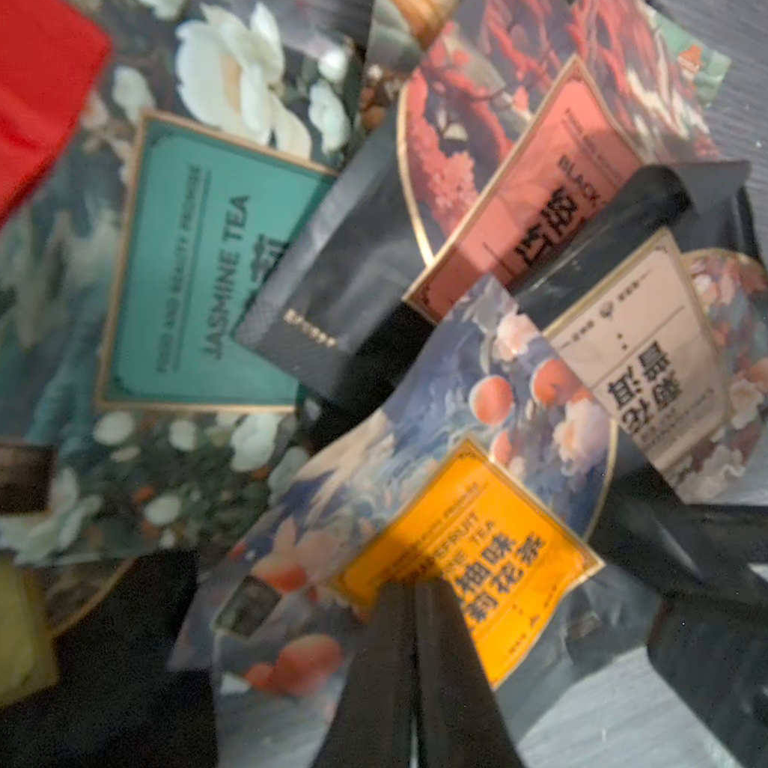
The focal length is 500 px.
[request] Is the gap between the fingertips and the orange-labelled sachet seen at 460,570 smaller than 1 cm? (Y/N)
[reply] N
